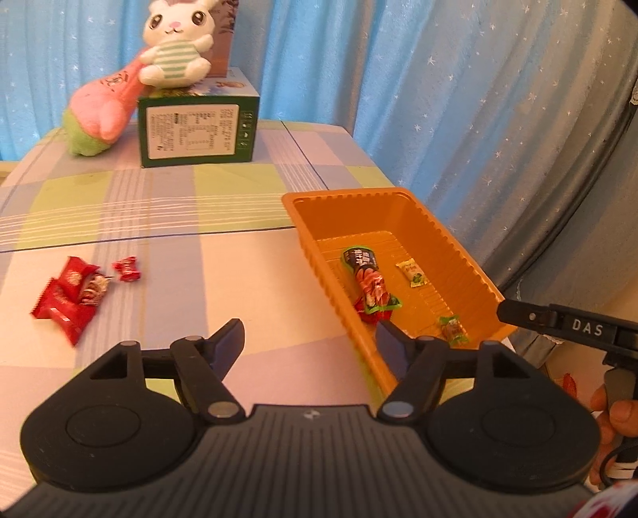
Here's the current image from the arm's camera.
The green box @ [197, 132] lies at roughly 0.435 metres from the camera.
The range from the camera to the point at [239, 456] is 0.045 metres.
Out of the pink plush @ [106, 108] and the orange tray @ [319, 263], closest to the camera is the orange tray.
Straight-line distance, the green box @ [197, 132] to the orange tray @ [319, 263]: 0.318 metres.
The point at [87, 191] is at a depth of 0.368 metres.
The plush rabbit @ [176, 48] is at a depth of 0.349 metres.
